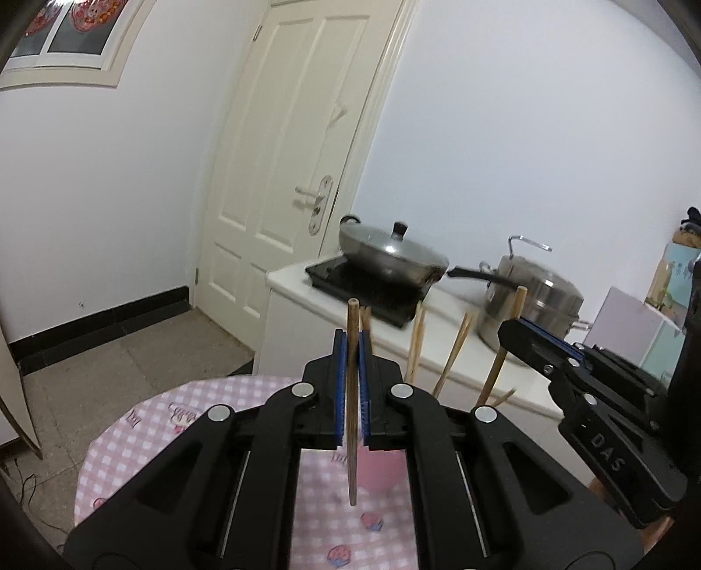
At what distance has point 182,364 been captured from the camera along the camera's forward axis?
1124mm

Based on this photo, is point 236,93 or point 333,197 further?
point 236,93

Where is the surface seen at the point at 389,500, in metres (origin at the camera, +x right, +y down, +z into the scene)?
(0.048, 0.303, 0.260)

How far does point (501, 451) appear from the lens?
50 millimetres

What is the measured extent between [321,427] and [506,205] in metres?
0.954

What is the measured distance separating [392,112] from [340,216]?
466 millimetres

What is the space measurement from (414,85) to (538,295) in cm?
84.7

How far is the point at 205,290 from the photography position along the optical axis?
1.521 meters

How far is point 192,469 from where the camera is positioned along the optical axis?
0.048 meters

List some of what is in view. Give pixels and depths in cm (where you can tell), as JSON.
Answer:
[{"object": "upright wooden chopstick", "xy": [352, 443]}, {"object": "pink checked table", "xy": [132, 443]}, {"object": "cream door", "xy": [289, 176], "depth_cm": 112.0}, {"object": "pink cup", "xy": [380, 472], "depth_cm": 25.3}]

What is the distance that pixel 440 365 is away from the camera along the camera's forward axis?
499mm

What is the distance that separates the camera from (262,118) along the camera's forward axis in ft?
3.692

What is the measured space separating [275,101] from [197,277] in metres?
1.144

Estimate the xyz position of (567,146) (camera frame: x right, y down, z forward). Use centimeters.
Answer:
(76.4, -44.3, 66.1)

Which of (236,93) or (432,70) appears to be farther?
(236,93)

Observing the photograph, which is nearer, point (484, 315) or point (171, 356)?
point (484, 315)

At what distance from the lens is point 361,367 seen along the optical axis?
9.5 centimetres

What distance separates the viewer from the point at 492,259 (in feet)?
2.835
